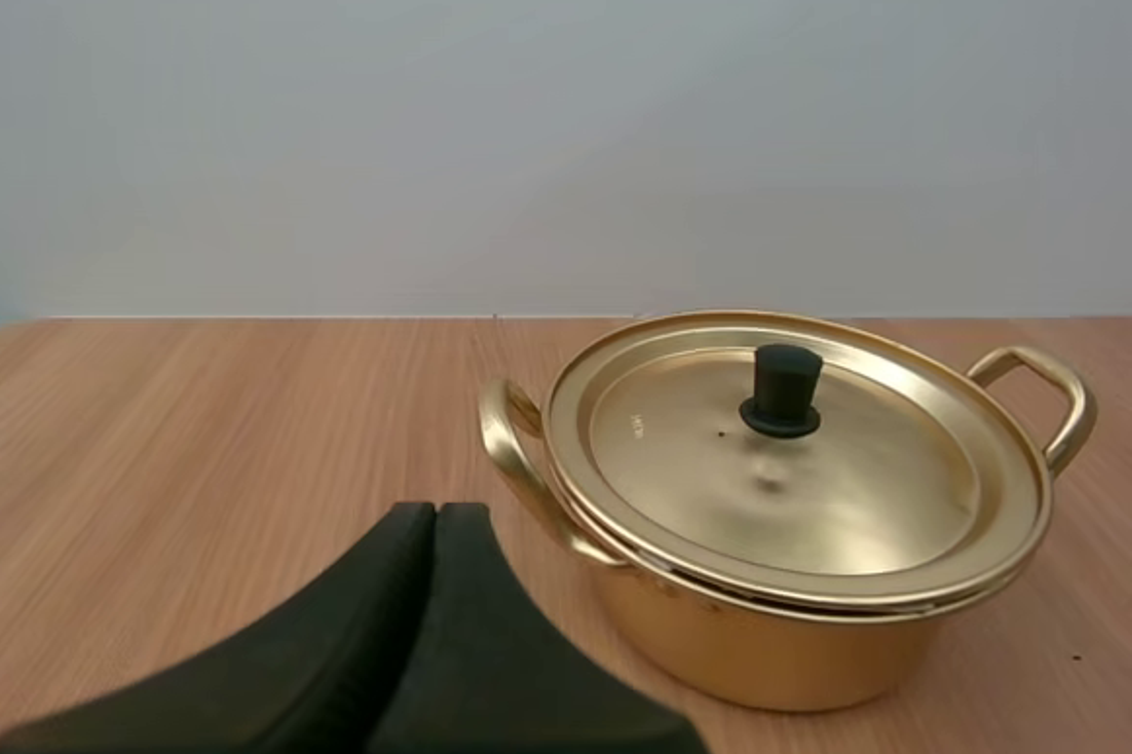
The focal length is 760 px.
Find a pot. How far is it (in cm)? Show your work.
Pixel: (786, 606)
Endpoints: (506, 475), (1037, 548)
Span in the image = √((1037 - 506)² + (548 - 475)²) = 536 px
Actual span ≈ 15.6 cm
Depth = focal length × actual span / span in the image = 760 × 15.6 / 536 = 22.1 cm
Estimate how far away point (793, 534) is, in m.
0.226
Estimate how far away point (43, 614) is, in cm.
28.7
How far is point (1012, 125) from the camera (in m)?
0.447
